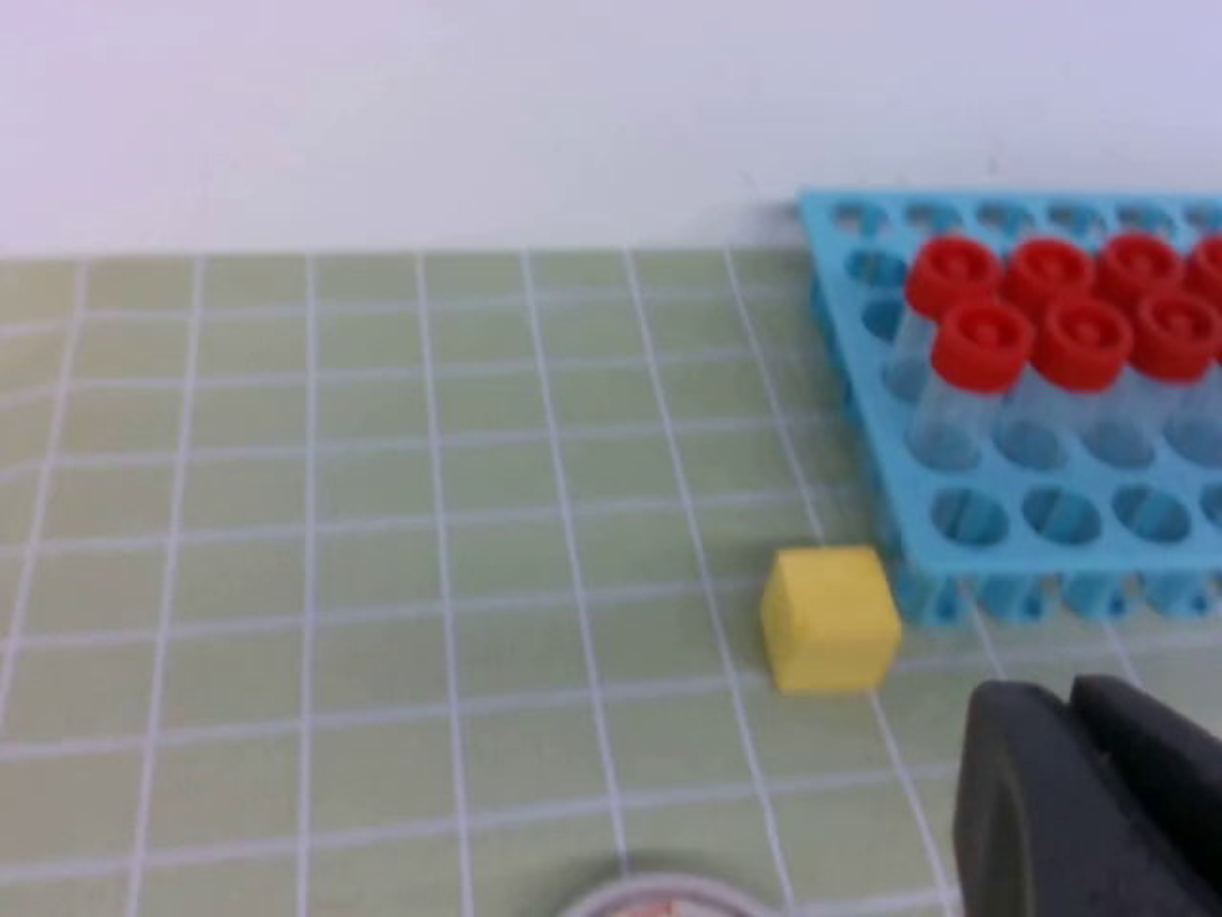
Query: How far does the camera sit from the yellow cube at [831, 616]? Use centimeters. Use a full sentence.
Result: The yellow cube at [831, 616] has a depth from the camera of 40.3 cm.
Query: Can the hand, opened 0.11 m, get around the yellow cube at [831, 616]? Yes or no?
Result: yes
